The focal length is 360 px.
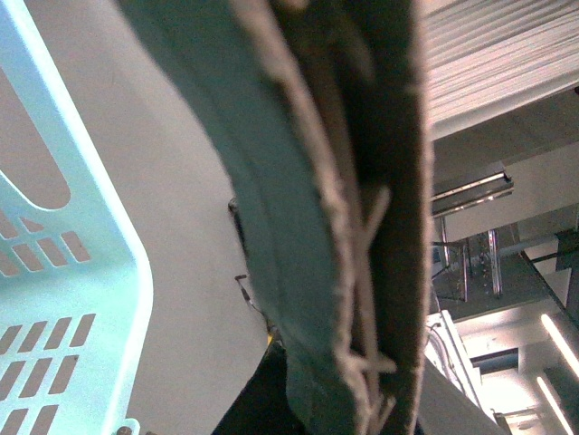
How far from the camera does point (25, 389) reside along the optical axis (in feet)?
0.728

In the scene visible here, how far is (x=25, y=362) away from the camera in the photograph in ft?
0.751

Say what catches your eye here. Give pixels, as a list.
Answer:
- brown-grey handle (380, 181)
